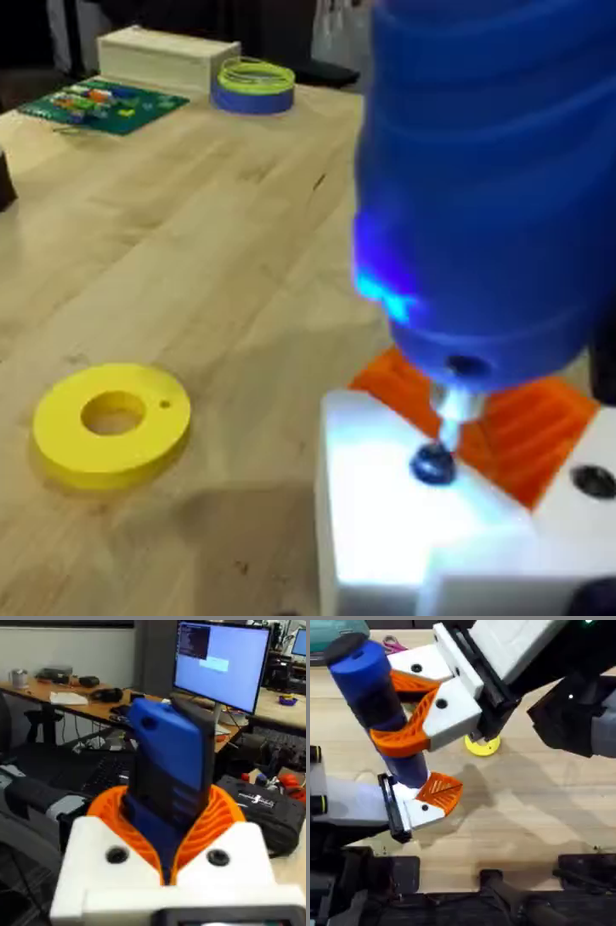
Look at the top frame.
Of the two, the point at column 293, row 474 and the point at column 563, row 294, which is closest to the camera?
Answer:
The nearer one is the point at column 563, row 294.
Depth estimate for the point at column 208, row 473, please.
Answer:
35.2 cm, roughly.
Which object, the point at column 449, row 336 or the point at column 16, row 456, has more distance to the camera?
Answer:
The point at column 16, row 456 is farther.
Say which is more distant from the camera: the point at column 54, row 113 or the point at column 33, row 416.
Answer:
the point at column 54, row 113
